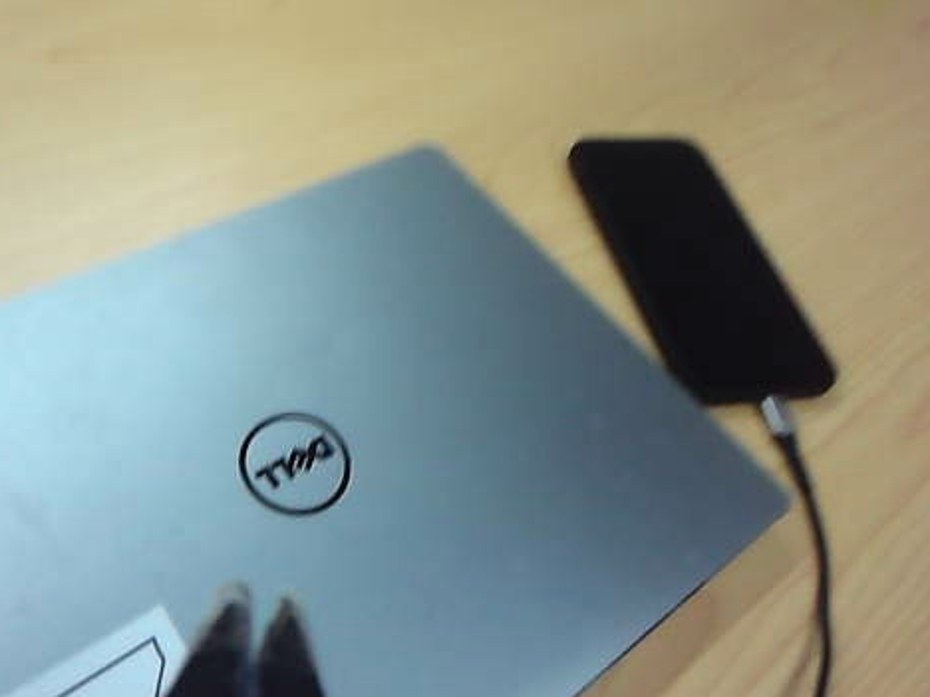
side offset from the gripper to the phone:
Right 0.184 m.
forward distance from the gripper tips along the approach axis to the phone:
0.293 m.
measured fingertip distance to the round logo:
0.229 m.
